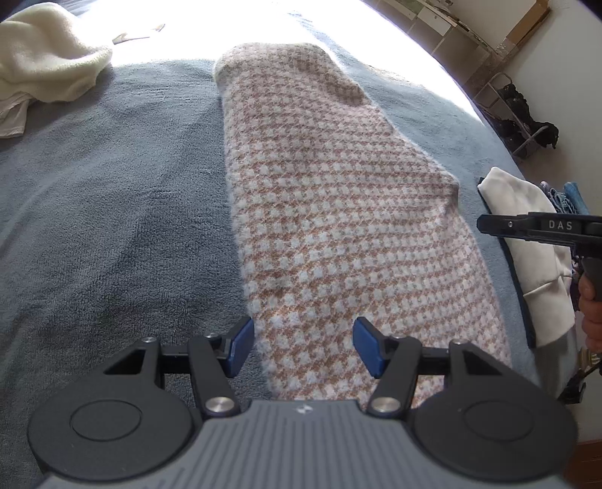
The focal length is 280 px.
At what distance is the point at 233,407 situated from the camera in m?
0.061

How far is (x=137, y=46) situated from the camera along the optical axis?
0.291m

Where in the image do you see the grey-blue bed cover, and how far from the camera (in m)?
(113, 211), 0.196 m

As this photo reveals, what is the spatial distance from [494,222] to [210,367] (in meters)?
0.336

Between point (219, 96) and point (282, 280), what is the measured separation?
24.8 centimetres

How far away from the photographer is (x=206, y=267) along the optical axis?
0.677ft

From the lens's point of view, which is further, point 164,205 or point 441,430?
point 164,205

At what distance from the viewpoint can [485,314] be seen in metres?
0.239

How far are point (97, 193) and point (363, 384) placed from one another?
0.881 feet

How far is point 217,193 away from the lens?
0.236 metres

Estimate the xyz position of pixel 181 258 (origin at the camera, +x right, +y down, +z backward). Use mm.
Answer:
(-93, 2, -202)

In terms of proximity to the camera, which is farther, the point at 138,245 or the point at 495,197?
the point at 495,197

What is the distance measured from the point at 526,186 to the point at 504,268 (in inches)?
8.59

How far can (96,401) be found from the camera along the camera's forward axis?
50 millimetres

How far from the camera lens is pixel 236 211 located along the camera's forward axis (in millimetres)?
219

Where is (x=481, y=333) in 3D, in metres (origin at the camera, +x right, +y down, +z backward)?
(0.179, 0.077, -0.230)

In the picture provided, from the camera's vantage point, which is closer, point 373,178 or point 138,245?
point 138,245

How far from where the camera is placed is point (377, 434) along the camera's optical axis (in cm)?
5.0
